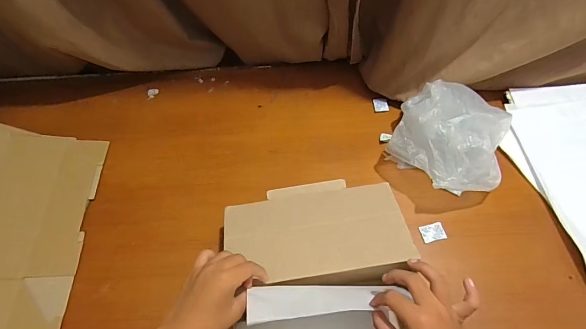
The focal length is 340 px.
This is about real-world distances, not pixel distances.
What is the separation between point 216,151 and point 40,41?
0.352 metres

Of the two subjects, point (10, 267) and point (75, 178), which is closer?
point (10, 267)

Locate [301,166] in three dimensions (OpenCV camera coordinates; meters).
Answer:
(0.017, 0.005, 0.666)

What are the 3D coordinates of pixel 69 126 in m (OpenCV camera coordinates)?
(-0.474, -0.081, 0.714)

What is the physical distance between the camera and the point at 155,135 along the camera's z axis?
2.222 ft

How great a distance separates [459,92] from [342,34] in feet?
0.793

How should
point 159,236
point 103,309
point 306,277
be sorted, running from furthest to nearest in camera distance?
point 159,236 > point 103,309 > point 306,277

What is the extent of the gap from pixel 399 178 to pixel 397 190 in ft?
0.083

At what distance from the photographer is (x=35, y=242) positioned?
0.572 m

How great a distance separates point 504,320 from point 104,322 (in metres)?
0.601

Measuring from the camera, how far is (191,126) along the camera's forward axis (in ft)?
2.259

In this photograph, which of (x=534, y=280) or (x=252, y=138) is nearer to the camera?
(x=534, y=280)

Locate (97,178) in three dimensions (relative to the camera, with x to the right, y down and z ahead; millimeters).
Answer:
(-369, 26, 635)

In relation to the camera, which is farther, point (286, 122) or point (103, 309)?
point (286, 122)

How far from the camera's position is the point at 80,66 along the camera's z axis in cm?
78.7

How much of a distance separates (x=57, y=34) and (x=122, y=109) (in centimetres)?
18.5

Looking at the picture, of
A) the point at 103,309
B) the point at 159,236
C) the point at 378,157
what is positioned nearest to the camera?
the point at 103,309

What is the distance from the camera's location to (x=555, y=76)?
68.2 cm

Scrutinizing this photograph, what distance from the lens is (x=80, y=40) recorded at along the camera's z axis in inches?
23.58

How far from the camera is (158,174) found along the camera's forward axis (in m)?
0.635

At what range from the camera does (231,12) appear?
0.619 m

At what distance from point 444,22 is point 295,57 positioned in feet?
0.997

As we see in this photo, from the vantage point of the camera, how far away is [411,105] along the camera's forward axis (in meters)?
0.614
